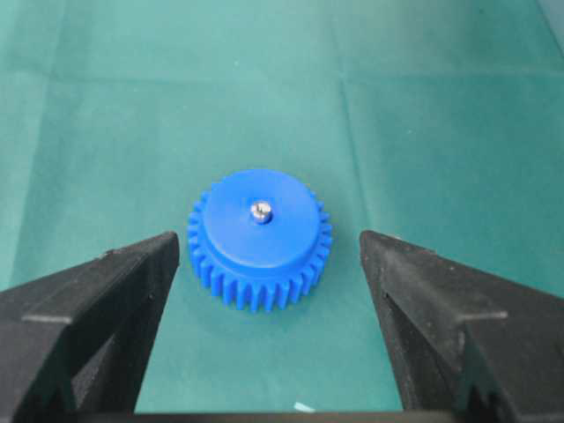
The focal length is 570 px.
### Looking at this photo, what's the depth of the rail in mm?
I don't see any rail in this image.

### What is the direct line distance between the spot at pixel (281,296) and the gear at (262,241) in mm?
I get 37 millimetres.

